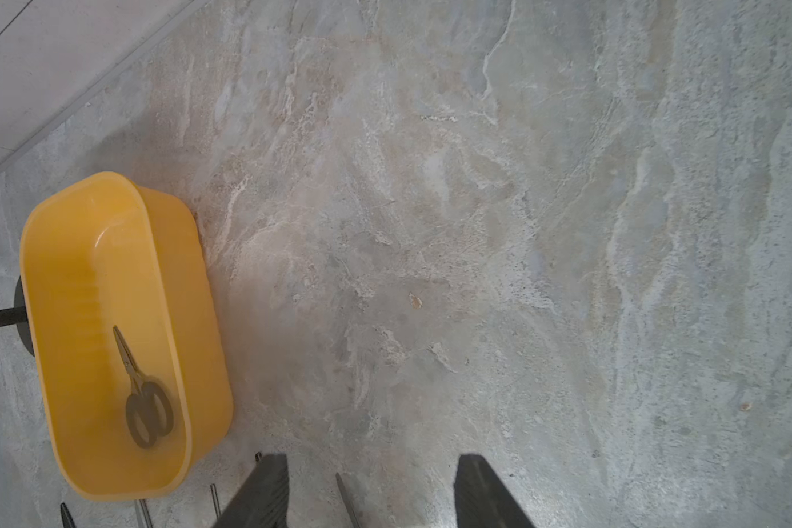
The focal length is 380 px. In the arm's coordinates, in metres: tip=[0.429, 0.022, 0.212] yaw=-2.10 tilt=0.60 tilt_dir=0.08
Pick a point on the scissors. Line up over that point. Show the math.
Scissors: at (148, 411)
Going straight down, the gripper lands at: (472, 332)
Gap right in the picture ≈ -0.312 m
Gap up in the picture ≈ -0.094 m
Picture right, in the arm's axes = (cos(yaw), sin(yaw)) = (cos(-2.10), sin(-2.10)) = (-0.505, -0.863)
Picture up, in the arm's axes = (-sin(yaw), cos(yaw)) = (0.863, -0.505)
Move = gap right × picture right + gap up × picture up = -0.312 × (-0.505, -0.863) + (-0.094) × (0.863, -0.505) = (0.076, 0.317) m
New position = tip + move = (0.429, 0.022) + (0.076, 0.317) = (0.505, 0.339) m
Distance to move = √(0.076² + 0.317²) = 0.326 m
Lined up already (within 0.02 m)? 0.326 ≥ 0.02, so no
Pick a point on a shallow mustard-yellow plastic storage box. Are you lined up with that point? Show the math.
Shallow mustard-yellow plastic storage box: at (110, 242)
Going straight down, the gripper lands at: (472, 332)
Gap right in the picture ≈ -0.366 m
Gap up in the picture ≈ 0.064 m
Picture right, in the arm's axes = (cos(yaw), sin(yaw)) = (cos(-2.10), sin(-2.10)) = (-0.505, -0.863)
Picture up, in the arm's axes = (-sin(yaw), cos(yaw)) = (0.863, -0.505)
Move = gap right × picture right + gap up × picture up = -0.366 × (-0.505, -0.863) + 0.064 × (0.863, -0.505) = (0.240, 0.284) m
New position = tip + move = (0.429, 0.022) + (0.240, 0.284) = (0.669, 0.306) m
Distance to move = √(0.240² + 0.284²) = 0.372 m
Lined up (within 0.02 m)? 0.372 ≥ 0.02, so no
